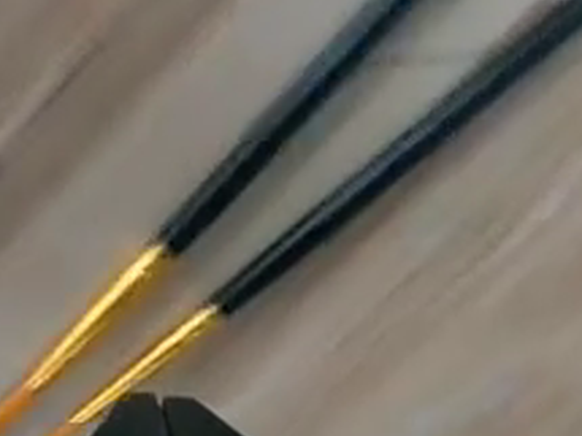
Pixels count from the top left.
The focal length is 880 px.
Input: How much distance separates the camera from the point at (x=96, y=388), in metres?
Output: Maybe 0.129 m.
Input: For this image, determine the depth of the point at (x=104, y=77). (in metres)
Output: Its depth is about 0.120 m.
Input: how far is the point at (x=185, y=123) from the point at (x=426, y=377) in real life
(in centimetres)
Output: Best guess: 5.7 cm.
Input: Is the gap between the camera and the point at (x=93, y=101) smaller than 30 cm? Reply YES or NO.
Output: YES
